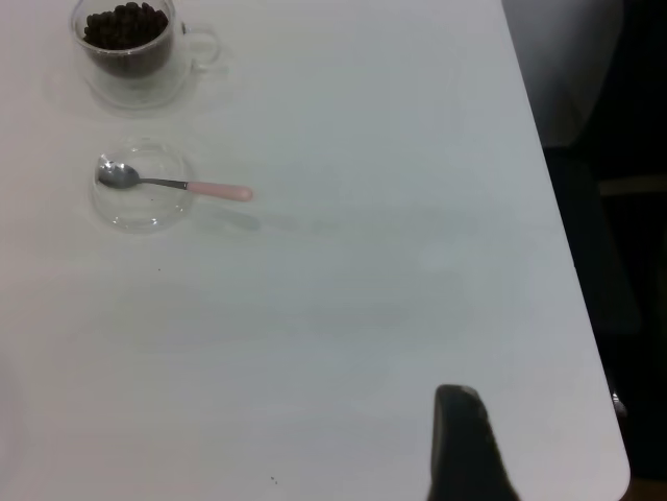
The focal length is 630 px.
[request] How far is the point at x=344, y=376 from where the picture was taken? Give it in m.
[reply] 0.464 m
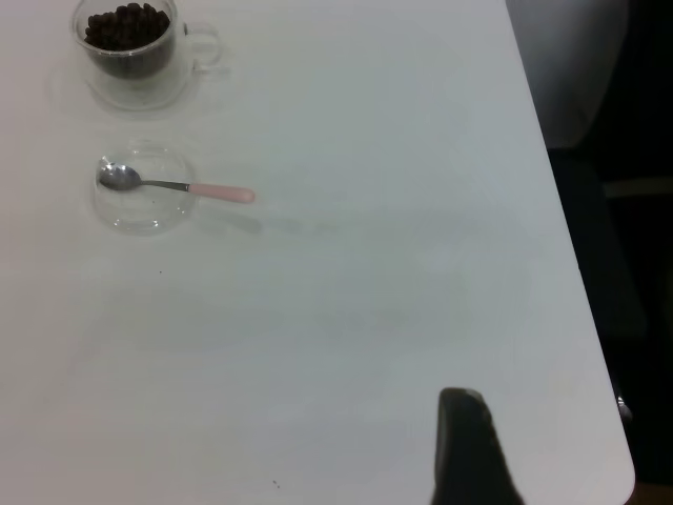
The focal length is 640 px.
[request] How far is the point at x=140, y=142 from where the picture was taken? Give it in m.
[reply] 0.558 m
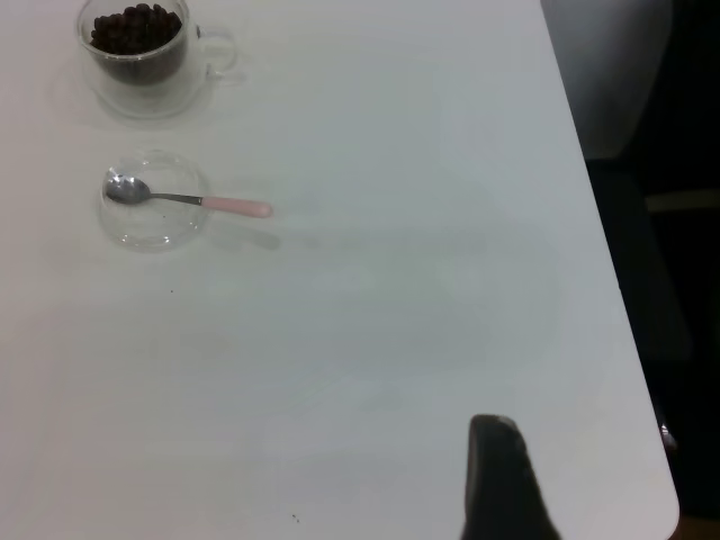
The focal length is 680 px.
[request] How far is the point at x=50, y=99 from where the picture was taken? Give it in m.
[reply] 0.579 m
